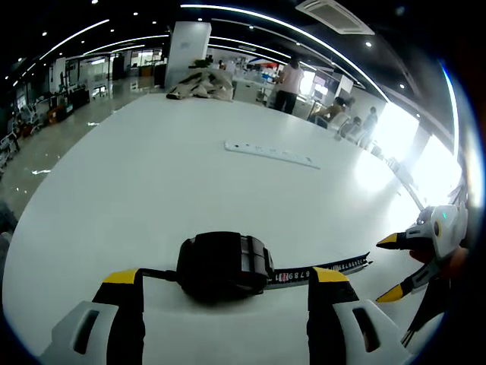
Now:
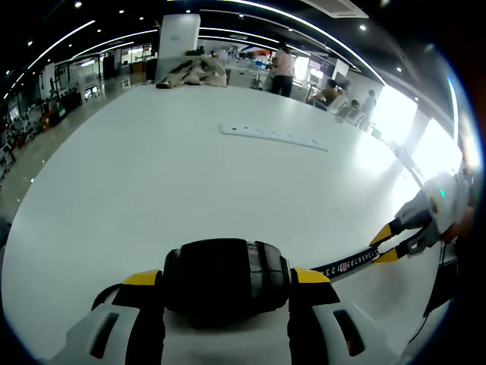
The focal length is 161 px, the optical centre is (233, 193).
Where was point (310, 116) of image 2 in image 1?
[310, 134]
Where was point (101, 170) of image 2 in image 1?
[113, 175]
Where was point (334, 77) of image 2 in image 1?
[338, 93]
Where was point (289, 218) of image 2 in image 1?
[281, 230]
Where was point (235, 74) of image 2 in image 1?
[241, 86]
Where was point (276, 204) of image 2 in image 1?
[269, 217]
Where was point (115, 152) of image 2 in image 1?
[126, 159]
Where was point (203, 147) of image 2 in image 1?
[207, 162]
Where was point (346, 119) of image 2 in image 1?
[348, 136]
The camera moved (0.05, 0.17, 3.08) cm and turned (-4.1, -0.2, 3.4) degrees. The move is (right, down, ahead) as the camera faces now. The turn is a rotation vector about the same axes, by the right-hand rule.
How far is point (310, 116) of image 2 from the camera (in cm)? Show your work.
Match in image 1: (310, 134)
Lens distortion: too large to triangulate
Estimated depth ≈ 60.7 cm
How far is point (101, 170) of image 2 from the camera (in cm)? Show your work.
Match in image 1: (113, 175)
Lens distortion: too large to triangulate
Estimated depth ≈ 19.8 cm
